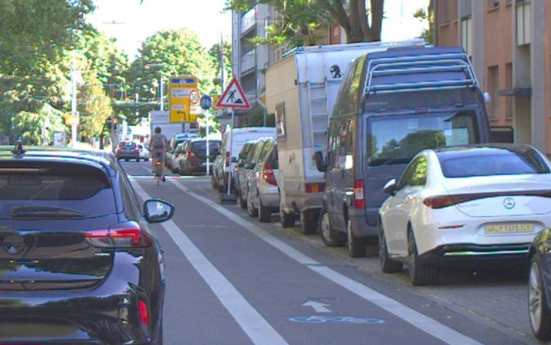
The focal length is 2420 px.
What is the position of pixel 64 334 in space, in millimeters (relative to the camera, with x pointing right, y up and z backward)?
(-1128, -862, -12924)

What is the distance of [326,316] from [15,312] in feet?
27.0

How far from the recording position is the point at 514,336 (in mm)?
19193

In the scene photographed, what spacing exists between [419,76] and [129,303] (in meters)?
19.2

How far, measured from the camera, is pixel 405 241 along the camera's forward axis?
92.5 feet

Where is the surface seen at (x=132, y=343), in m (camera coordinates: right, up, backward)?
(-0.77, -0.91, -13.00)

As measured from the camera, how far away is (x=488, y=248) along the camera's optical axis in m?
25.0

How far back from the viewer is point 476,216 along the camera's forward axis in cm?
2496

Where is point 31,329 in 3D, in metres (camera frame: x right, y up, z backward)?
(-1.30, -0.84, -12.87)

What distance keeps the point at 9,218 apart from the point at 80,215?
7.89 feet

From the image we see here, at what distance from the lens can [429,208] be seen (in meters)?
25.9

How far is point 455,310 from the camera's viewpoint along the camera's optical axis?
22.0 meters

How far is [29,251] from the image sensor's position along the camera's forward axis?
12777mm

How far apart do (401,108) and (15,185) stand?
1885 cm

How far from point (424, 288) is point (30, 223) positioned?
12.7 meters

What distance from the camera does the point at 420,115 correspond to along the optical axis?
1253 inches

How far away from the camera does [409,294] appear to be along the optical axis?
24277mm

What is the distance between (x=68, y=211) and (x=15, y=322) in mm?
688
